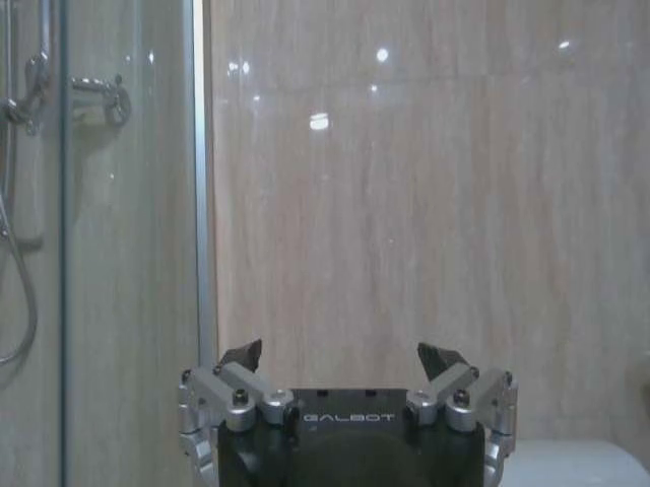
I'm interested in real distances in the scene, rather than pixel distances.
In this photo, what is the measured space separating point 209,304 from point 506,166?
70.3cm

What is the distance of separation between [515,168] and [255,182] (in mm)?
598

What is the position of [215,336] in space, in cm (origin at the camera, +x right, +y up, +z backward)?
(-24.8, -14.2, -74.3)

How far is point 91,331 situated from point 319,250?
1.722ft

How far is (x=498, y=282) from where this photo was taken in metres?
0.732

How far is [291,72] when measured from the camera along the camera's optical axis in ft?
2.634

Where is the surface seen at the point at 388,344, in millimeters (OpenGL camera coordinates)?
(135, -154, -734)

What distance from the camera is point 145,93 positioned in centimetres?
72.5

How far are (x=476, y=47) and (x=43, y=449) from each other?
118.1 cm

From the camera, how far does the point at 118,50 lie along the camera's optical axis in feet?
2.291

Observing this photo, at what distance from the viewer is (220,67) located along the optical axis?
2.671ft

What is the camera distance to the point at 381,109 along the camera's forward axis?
0.784m

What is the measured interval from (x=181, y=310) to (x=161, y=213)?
0.535 feet

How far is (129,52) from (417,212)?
67.5cm

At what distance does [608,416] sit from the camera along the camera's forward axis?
0.701 m

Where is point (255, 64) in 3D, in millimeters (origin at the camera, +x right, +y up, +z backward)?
(-175, 343, -812)

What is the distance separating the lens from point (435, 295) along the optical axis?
0.736 meters

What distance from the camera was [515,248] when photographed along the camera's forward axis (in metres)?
0.737
